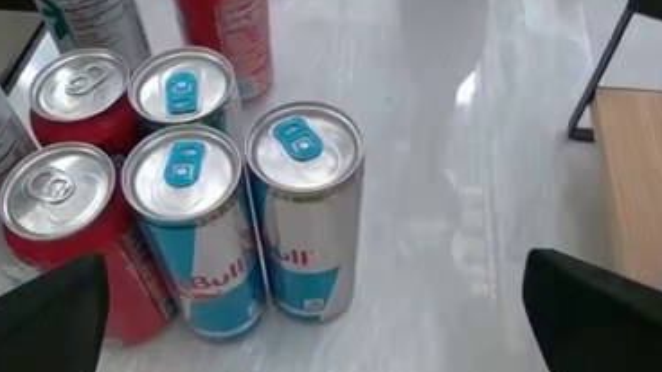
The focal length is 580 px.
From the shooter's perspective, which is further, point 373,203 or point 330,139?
point 373,203

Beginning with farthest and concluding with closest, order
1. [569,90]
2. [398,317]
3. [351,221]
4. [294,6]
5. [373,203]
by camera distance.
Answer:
[294,6] > [569,90] > [373,203] > [398,317] > [351,221]

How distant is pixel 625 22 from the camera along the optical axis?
0.358 m

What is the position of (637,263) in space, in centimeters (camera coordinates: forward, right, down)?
(32.0, 15.7, 4.0)

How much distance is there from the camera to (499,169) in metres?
0.415

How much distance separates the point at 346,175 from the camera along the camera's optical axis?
0.803ft

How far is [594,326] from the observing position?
0.307 feet

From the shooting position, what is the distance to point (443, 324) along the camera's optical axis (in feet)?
1.142

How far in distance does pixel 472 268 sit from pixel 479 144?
101 mm

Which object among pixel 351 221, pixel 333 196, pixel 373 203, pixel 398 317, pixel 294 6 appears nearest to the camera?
pixel 333 196

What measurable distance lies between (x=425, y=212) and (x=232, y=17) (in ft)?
0.588

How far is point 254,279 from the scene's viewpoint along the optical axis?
0.980 ft

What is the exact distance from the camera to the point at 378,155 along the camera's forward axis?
1.384ft

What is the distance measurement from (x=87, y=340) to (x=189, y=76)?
203mm

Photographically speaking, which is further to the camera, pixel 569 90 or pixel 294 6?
pixel 294 6

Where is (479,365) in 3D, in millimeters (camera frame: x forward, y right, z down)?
(334, 81, 100)

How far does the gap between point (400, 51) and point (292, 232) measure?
270mm

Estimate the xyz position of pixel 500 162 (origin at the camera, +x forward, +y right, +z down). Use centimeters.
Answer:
(41.9, 11.6, -1.6)

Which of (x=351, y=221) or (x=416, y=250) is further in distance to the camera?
(x=416, y=250)

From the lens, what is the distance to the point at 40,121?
278 mm

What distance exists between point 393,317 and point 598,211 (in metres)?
0.154

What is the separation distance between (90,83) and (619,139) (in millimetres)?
308

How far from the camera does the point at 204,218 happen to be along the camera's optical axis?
0.763ft
